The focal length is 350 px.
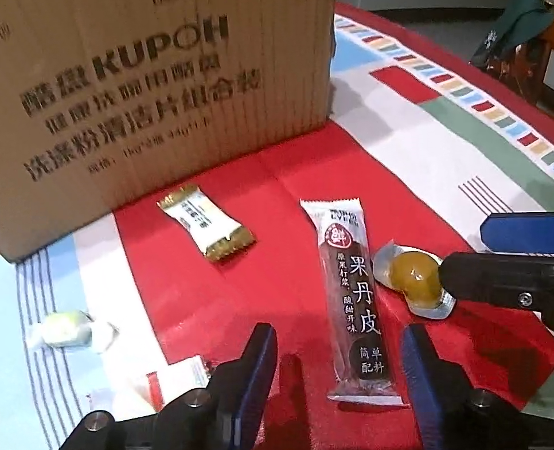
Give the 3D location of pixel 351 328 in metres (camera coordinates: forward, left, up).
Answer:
(0.128, -0.028, -0.039)

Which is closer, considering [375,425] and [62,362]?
[375,425]

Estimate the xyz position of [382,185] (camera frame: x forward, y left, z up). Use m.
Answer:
(0.197, -0.061, 0.023)

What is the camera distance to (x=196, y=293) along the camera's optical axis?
0.534ft

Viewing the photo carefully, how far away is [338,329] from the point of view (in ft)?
0.42

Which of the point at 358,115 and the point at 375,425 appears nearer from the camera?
the point at 375,425

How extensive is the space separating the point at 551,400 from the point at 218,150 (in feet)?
0.73

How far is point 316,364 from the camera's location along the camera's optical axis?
0.450 ft

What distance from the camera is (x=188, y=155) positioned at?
196mm

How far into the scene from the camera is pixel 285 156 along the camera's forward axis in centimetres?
21.7

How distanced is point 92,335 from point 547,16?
0.62 meters

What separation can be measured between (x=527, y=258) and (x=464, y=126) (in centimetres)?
17.1

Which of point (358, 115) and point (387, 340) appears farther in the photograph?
point (358, 115)

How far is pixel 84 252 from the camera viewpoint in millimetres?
184

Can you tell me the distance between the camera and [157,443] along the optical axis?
0.202 feet

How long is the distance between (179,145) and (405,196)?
0.13m

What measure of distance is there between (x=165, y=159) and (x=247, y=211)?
5.6 cm

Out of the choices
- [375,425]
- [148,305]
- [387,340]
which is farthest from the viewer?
[148,305]

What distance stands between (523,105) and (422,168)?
0.15 meters

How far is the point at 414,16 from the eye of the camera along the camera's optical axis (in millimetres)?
2200

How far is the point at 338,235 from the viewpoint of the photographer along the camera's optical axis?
0.16 m

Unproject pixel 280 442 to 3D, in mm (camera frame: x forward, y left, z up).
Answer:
(118, 2, -83)

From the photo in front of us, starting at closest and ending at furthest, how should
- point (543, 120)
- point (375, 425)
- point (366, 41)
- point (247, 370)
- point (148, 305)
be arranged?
1. point (247, 370)
2. point (375, 425)
3. point (148, 305)
4. point (543, 120)
5. point (366, 41)
